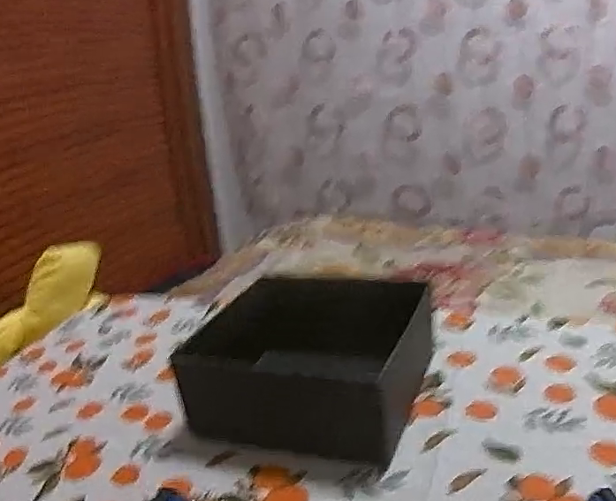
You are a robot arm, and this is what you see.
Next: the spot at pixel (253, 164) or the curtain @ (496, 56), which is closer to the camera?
the curtain @ (496, 56)
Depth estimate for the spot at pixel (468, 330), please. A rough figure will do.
0.40 m
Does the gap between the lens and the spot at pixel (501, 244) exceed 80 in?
no
